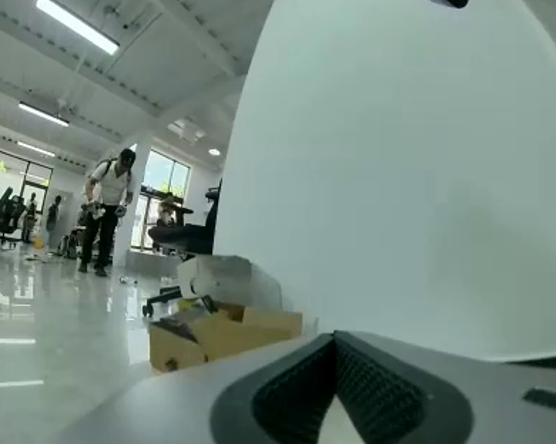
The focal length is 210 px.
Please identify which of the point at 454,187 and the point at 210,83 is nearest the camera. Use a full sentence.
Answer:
In the depth comparison of the point at 454,187 and the point at 210,83, the closer one is the point at 454,187.
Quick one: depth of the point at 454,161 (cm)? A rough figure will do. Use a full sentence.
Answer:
The distance between the lens and the point at 454,161 is 46 cm.
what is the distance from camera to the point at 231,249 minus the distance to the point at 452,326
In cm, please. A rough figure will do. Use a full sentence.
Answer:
From the camera, the point at 231,249 is more distant than the point at 452,326 by 43 cm.
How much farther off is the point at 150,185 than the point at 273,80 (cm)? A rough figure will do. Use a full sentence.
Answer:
Along the viewing axis, the point at 150,185 lies beyond the point at 273,80 by 438 cm.
